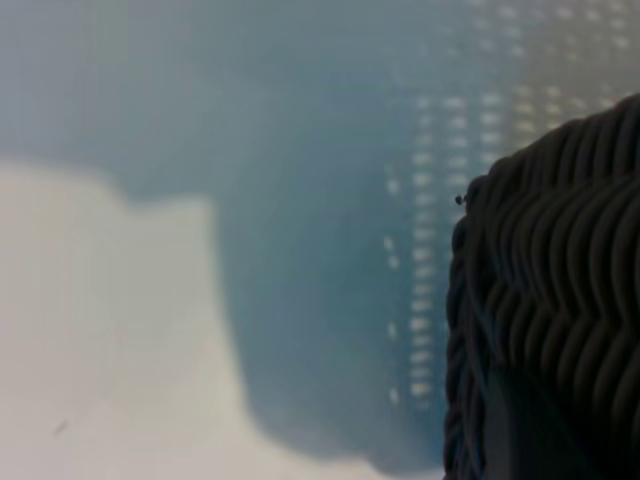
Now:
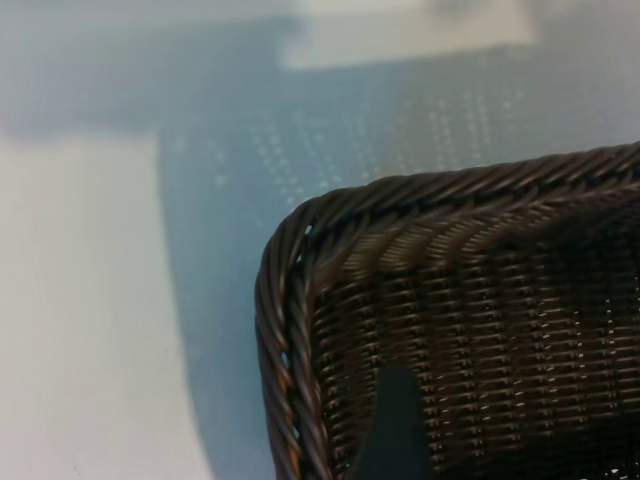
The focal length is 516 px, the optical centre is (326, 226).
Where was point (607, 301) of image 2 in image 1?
out of view
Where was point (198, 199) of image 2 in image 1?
[369, 60]
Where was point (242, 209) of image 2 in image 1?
[427, 85]
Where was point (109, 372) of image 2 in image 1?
[215, 302]
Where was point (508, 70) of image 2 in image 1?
out of view
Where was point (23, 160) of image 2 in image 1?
out of view
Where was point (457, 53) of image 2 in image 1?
out of view
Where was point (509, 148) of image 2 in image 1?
out of view
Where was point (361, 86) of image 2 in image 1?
out of view
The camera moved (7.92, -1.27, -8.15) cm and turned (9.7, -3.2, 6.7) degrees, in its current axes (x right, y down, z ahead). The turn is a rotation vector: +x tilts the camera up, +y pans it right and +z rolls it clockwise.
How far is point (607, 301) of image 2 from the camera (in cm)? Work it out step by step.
Same point in image 1: out of view, so can't triangulate
Depth by eye ≈ 28.0 cm
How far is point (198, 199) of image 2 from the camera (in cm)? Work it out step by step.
Same point in image 1: (369, 60)
Lens distortion: small
Corrected for the turn = (369, 60) rotated by (-9.7, 3.2, -6.7) degrees = (382, 146)
Parallax in x = 382 - 198 = 184 px
Pixels from centre = 382 - 326 = 56 px
Depth = (focal length * move right - pixels from centre * move ahead) / parallax = (516 * 7.92 - 56 * (-8.15)) / 184 = (4086.72 - (-456.4)) / 184 = 4543.12 / 184 = 24.7 cm
